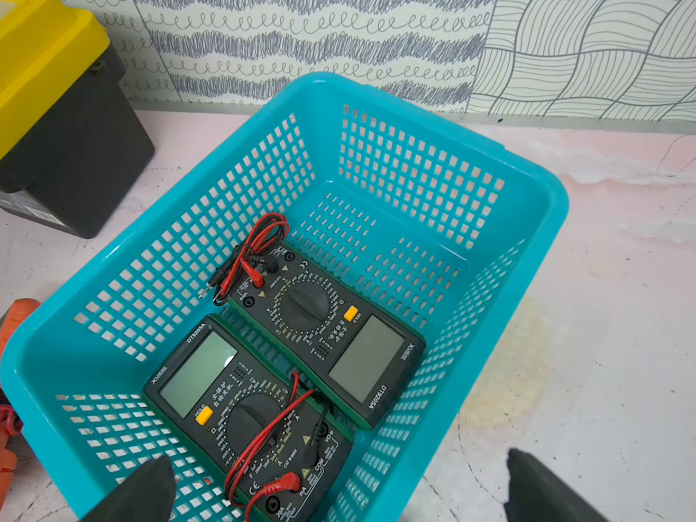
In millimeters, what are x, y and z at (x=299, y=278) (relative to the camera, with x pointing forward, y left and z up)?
(329, 46, -15)

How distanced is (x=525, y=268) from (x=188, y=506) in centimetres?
26.8

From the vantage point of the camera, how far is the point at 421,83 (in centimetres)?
46.7

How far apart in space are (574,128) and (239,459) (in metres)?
0.515

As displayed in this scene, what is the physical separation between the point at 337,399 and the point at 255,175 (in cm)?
20.6

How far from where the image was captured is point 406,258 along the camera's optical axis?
37.1cm

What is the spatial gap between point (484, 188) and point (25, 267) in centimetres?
49.1

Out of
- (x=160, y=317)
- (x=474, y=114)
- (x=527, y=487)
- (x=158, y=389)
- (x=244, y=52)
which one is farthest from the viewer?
(x=474, y=114)

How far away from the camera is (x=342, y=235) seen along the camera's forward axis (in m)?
0.389

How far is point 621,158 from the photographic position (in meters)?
0.422

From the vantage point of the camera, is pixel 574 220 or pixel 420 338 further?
pixel 574 220

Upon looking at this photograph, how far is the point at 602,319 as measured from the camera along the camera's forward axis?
33.3cm

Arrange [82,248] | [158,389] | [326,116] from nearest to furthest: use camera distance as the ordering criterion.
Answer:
[158,389], [326,116], [82,248]

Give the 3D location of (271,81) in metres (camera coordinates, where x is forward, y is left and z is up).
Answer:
(0.491, 0.107, 0.228)

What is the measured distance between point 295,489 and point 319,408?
2.11 inches

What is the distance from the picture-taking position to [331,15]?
0.412 metres

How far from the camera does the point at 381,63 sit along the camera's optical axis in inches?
17.78

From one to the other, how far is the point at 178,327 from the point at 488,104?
452 millimetres

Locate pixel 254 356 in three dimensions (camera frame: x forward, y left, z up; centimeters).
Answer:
(29.4, 8.0, -7.5)

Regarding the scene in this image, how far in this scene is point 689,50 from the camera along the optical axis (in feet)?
1.320

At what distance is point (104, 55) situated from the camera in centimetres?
34.8

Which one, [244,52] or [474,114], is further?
[474,114]

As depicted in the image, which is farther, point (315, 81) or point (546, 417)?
point (315, 81)
